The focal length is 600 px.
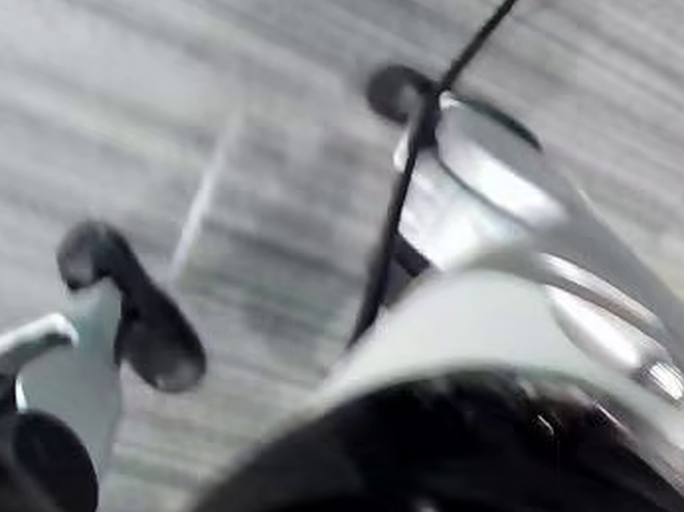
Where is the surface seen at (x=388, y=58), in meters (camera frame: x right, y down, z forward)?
(0.049, -0.204, 0.617)

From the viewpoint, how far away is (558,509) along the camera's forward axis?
7.4 centimetres

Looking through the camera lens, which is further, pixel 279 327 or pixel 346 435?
pixel 279 327

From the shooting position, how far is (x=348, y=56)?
24.32 inches

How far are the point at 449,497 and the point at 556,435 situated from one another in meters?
0.020

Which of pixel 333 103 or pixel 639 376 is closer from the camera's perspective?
pixel 639 376

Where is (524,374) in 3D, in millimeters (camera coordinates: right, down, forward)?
(31, 20, 98)

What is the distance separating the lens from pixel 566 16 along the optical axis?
24.40 inches

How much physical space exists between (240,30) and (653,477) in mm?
613

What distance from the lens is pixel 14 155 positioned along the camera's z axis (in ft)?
2.097

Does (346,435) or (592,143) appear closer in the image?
(346,435)

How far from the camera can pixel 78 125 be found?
634 millimetres

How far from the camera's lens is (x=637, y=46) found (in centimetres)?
62.8

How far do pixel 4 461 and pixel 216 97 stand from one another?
56.4 centimetres

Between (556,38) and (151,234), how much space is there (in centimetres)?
47.1

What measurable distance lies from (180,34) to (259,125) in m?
0.110

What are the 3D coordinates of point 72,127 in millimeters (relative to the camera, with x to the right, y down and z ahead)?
(-249, -123, 634)

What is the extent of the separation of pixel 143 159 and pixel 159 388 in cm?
23.5

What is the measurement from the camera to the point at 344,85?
62.1cm

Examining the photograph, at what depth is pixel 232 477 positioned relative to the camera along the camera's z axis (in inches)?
3.68

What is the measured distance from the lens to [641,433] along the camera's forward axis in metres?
0.085
